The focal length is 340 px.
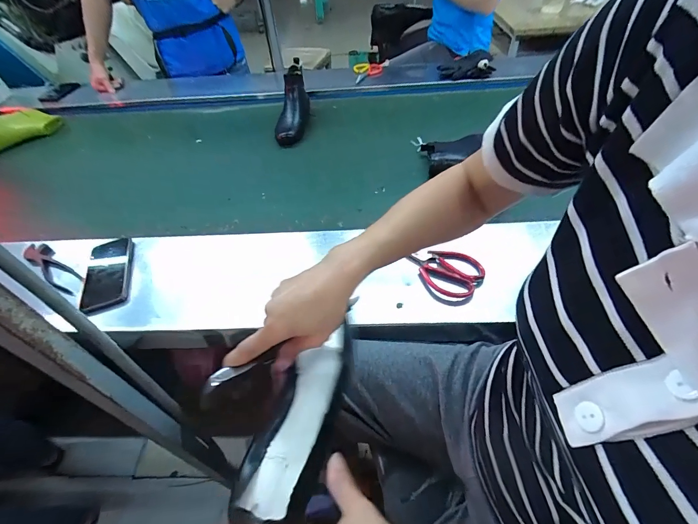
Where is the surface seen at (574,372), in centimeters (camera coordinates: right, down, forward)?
(12.9, 6.3, 19.3)

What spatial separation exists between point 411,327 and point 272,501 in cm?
32.8

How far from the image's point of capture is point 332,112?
1169mm

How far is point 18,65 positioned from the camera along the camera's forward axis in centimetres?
183.1

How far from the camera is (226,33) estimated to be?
1.338 meters

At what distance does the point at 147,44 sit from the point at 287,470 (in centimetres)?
208.8

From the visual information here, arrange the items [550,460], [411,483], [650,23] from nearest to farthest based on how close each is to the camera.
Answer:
[650,23]
[550,460]
[411,483]

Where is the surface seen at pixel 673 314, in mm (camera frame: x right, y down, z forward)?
(150, 24, 155)

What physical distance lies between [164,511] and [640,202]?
1.342 meters

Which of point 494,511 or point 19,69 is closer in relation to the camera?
point 494,511

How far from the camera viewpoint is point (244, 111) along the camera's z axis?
4.130 ft

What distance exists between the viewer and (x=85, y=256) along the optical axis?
707 millimetres

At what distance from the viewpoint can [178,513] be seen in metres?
1.004

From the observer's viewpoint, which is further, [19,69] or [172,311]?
[19,69]

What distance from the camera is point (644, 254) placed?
0.568ft

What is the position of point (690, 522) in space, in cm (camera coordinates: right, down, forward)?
(14.6, 11.1, 14.3)

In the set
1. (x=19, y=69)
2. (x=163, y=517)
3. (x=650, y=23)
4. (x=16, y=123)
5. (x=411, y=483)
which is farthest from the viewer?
(x=19, y=69)

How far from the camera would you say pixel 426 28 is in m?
1.473

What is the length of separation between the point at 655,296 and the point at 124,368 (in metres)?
0.559

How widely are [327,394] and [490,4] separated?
1500 mm

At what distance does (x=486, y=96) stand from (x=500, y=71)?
0.087 m

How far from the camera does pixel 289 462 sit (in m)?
0.303

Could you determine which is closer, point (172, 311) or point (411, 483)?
point (411, 483)
